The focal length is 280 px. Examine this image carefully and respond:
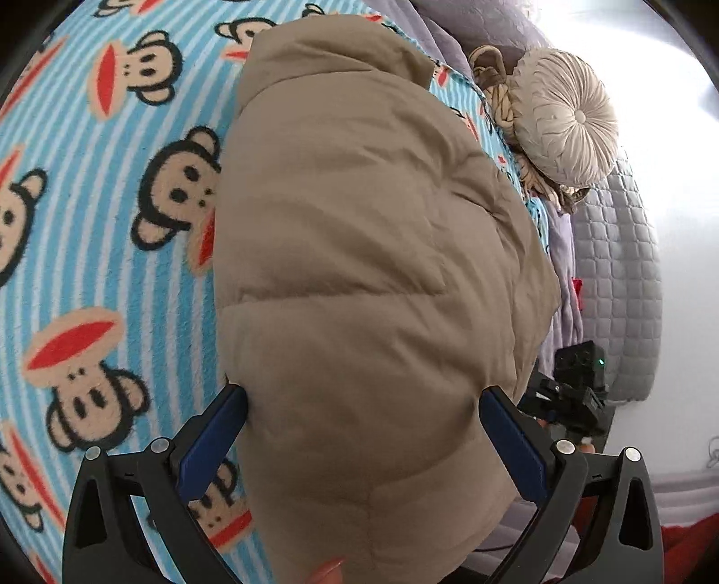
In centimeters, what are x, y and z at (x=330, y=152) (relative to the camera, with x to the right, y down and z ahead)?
(-1.2, -5.8, 9.3)

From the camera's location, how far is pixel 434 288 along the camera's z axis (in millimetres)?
103

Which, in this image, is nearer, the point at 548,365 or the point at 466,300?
the point at 466,300

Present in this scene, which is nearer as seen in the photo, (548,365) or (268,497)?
(268,497)

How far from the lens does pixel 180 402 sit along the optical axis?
12.2 centimetres

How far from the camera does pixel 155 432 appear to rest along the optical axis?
0.356 ft

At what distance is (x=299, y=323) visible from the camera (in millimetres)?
93

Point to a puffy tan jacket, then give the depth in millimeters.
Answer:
[359, 269], 94 millimeters

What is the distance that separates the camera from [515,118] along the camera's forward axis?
1.448 feet

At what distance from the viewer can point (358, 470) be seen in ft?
0.31

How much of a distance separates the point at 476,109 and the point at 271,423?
1.824 feet

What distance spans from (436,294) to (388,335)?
0.084 ft

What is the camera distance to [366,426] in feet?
0.31

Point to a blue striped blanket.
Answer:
(90, 224)

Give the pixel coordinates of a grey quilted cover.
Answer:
(619, 287)

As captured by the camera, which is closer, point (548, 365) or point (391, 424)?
point (391, 424)

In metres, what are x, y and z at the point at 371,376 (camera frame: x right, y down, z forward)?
(0.004, 0.024, 0.094)

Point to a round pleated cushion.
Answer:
(566,117)

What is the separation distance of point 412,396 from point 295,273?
0.201 feet

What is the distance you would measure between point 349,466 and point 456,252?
0.10 metres

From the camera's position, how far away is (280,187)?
94mm
